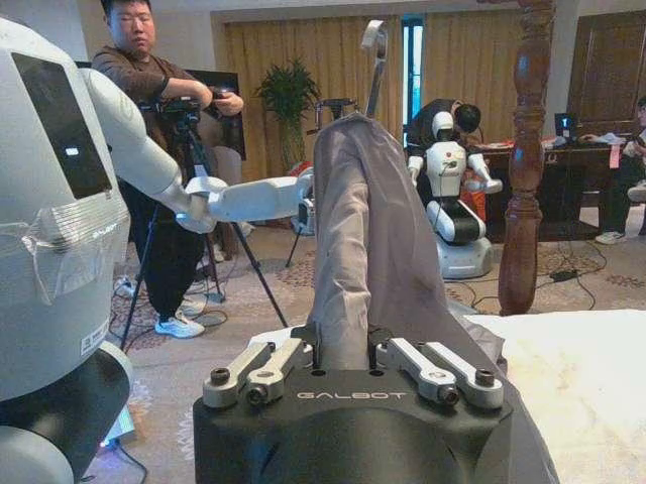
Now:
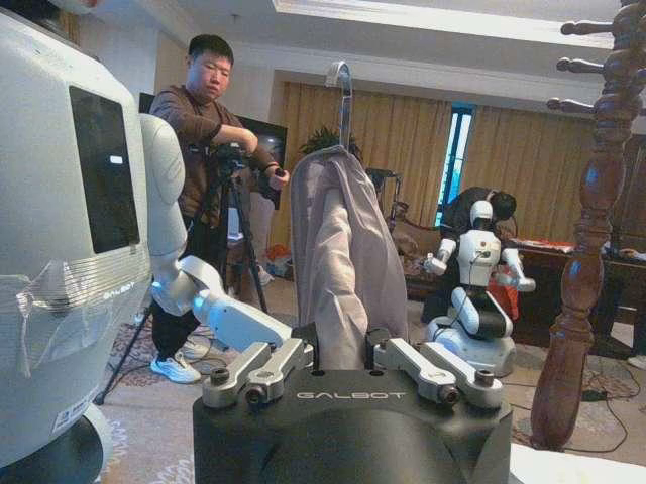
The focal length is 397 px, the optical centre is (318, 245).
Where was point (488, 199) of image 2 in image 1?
[452, 111]
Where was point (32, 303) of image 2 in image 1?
[36, 243]
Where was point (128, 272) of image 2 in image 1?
[109, 214]
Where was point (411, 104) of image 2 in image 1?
[359, 24]
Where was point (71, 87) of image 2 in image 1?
[13, 54]
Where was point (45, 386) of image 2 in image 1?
[64, 316]
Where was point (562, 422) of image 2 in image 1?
[524, 292]
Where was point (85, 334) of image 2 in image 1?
[85, 270]
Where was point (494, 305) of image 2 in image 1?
[466, 211]
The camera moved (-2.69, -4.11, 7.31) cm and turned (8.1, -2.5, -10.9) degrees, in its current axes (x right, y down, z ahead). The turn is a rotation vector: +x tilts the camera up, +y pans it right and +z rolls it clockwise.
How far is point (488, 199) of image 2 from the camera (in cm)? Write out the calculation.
Match in image 1: (452, 111)
Lens distortion: small
With the camera's turn undone = (452, 111) rotated by (-8.1, 2.5, 10.9) degrees = (484, 198)
Parallax in x = 484 − 488 = -4 px, too small to triangulate
Depth ≈ 294.1 cm
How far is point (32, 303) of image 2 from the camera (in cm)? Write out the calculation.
Match in image 1: (36, 243)
Lens distortion: small
With the camera's turn undone = (36, 243) rotated by (-8.1, 2.5, 10.9) degrees = (61, 248)
Parallax in y = 248 − 303 = -55 px
Pixels from centre = 248 − 245 = 3 px
Depth = (focal length × move down − pixels from centre × move ahead) ÷ parallax = (397 × (-4.11) − 3 × 7.31) ÷ (-55) = (-1631.67 − 21.93) ÷ (-55) = -1653.6 ÷ (-55) = 30.1 cm
